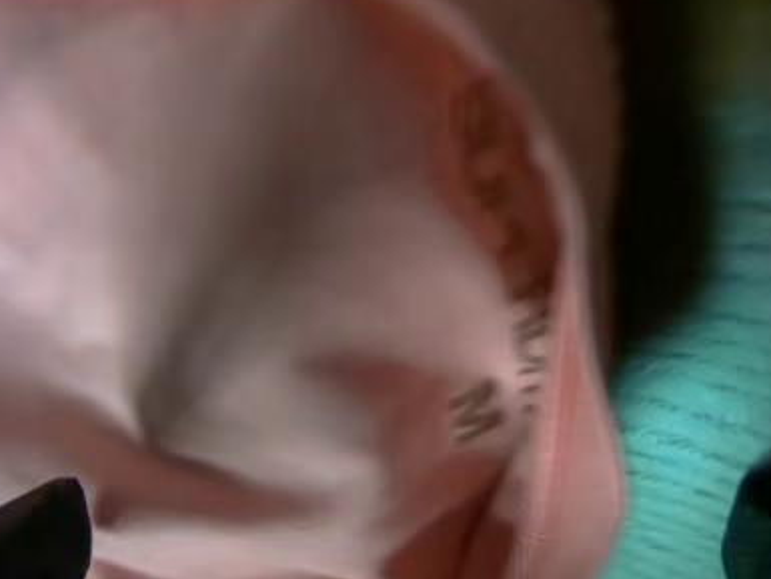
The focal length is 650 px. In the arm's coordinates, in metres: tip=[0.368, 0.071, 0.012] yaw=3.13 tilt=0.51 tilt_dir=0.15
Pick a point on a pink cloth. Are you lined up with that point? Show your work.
Pink cloth: at (183, 259)
Where the gripper would land: (410, 535)
Error right in the image ≈ -0.033 m
Error up in the image ≈ 0.039 m
Image right, in the arm's axes = (cos(yaw), sin(yaw)) = (cos(3.13), sin(3.13)) = (-1.000, 0.012)
Image up, in the arm's axes = (-sin(yaw), cos(yaw)) = (-0.012, -1.000)
Move = error right × image right + error up × image up = -0.033 × (-1.000, 0.012) + 0.039 × (-0.012, -1.000) = (0.033, -0.039) m
Target = tip + move = (0.368, 0.071) + (0.033, -0.039) = (0.401, 0.032) m
Length of the move = √(0.033² + (-0.039)²) = 0.051 m
Lined up (within 0.02 m)? 0.051 ≥ 0.02, so no
